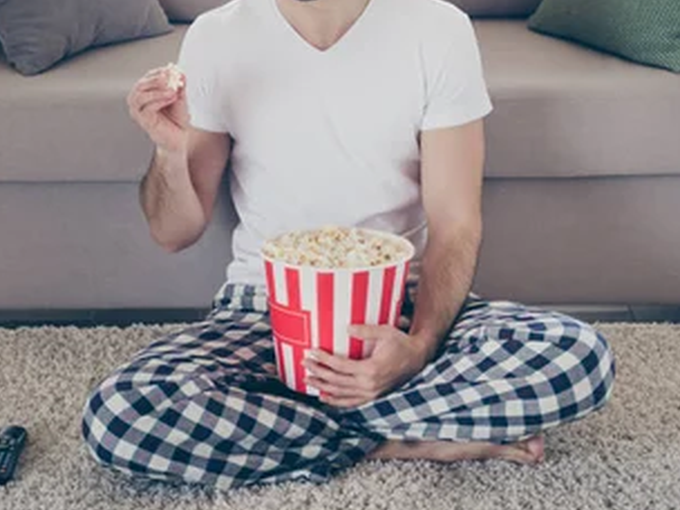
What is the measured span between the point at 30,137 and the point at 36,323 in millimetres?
374

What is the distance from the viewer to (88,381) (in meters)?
2.53

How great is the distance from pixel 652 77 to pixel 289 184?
0.73 meters

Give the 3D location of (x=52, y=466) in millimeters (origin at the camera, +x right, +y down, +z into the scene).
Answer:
(-392, 288, 2242)

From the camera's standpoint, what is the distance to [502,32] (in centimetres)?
296

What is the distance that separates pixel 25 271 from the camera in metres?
2.73

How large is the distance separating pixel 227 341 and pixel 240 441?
7.6 inches

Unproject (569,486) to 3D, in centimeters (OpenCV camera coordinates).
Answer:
(30, 30, 217)

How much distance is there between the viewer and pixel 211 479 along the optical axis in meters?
2.14

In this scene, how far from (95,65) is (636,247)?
95 centimetres

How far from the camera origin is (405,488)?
2.15m

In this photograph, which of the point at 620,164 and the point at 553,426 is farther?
the point at 620,164

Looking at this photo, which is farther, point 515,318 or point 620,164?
point 620,164

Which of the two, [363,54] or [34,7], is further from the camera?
[34,7]

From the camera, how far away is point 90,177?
8.68 ft

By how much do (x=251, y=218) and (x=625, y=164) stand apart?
2.24ft

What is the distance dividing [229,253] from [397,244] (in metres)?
0.69

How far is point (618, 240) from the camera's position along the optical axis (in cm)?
272

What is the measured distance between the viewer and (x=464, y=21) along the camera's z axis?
2255mm

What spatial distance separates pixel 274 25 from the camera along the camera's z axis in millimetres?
2253

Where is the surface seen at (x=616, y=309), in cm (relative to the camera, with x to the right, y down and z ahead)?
(47, 9, 283)
